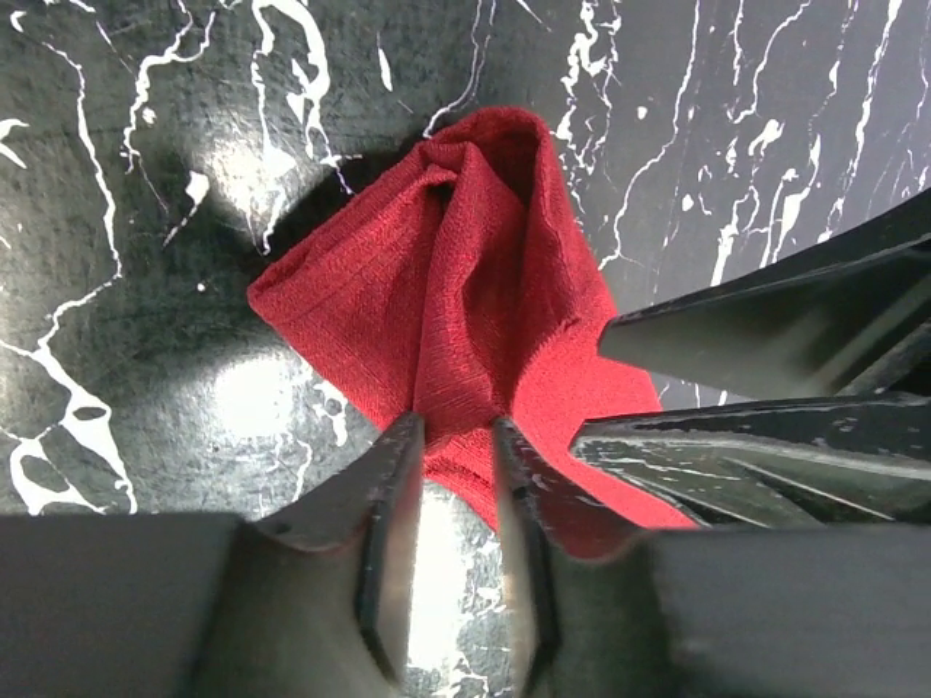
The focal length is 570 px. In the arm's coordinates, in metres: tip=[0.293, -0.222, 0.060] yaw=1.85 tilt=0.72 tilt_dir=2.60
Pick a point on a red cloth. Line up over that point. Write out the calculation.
Red cloth: at (451, 301)
Spot straight below the gripper: (460, 427)
Gap right in the picture ≈ 0.002 m
Gap up in the picture ≈ 0.033 m
Picture right, in the arm's axes = (cos(yaw), sin(yaw)) = (cos(1.85), sin(1.85)) = (-0.276, 0.961)
Picture up, in the arm's axes = (-sin(yaw), cos(yaw)) = (-0.961, -0.276)
Move = gap right × picture right + gap up × picture up = 0.002 × (-0.276, 0.961) + 0.033 × (-0.961, -0.276) = (-0.032, -0.007) m
New position = tip + move = (0.293, -0.222) + (-0.032, -0.007) = (0.261, -0.229) m
Length of the move = √((-0.032)² + (-0.007)²) = 0.033 m
Lined up already (within 0.02 m)? 0.033 ≥ 0.02, so no
